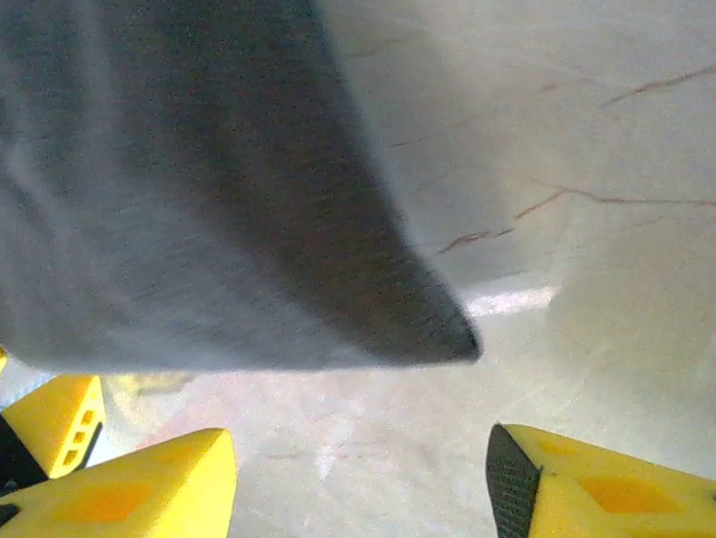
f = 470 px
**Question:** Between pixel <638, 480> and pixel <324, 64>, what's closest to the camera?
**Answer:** pixel <638, 480>

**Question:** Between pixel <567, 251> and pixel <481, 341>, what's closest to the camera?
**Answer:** pixel <567, 251>

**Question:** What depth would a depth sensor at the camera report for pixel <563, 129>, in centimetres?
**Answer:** 7.5

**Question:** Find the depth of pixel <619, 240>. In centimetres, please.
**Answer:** 7.9

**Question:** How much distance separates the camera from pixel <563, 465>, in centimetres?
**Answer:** 7.1

